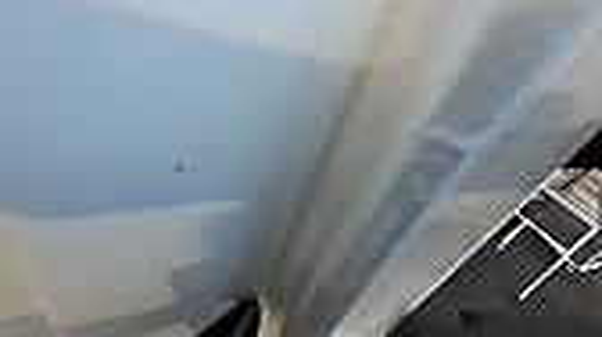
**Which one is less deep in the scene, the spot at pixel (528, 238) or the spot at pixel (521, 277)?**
The spot at pixel (521, 277)

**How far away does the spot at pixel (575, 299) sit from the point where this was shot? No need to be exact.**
Roughly 1.5 m

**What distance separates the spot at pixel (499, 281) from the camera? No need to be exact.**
Roughly 1.5 m

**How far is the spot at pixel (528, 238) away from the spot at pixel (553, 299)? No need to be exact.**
Roughly 0.4 m

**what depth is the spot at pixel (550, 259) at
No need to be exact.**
Roughly 1.7 m

